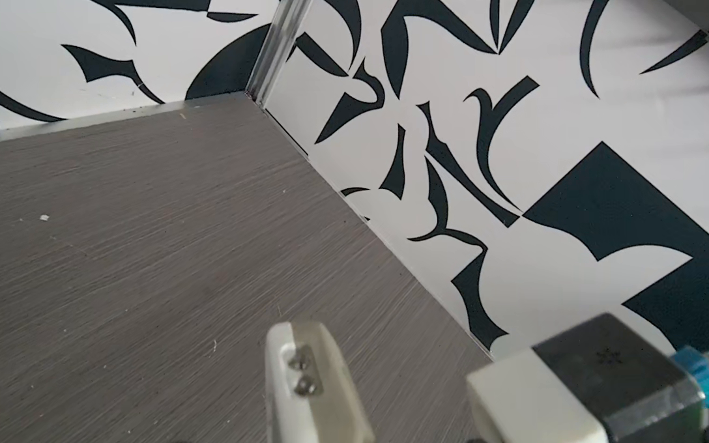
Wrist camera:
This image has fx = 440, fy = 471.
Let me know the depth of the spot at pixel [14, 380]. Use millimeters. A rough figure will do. approximately 329 mm
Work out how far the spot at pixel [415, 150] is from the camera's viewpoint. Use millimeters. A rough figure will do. approximately 692 mm
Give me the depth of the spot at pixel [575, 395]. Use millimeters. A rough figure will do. approximately 110 mm
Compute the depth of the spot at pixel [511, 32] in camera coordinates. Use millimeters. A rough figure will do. approximately 577 mm
